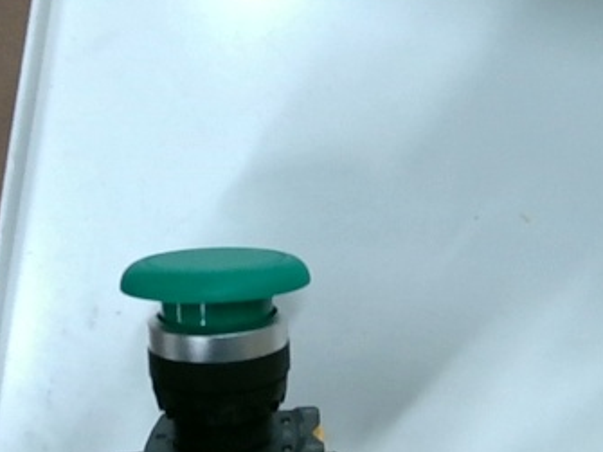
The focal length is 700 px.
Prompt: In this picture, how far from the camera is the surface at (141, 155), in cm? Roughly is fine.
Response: 24

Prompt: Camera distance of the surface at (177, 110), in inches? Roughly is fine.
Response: 9

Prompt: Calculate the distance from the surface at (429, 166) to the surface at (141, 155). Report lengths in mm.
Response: 98

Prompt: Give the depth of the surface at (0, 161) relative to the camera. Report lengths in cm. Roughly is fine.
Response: 25

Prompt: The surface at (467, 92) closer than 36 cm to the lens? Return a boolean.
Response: True

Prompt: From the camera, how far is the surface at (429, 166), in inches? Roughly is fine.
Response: 9

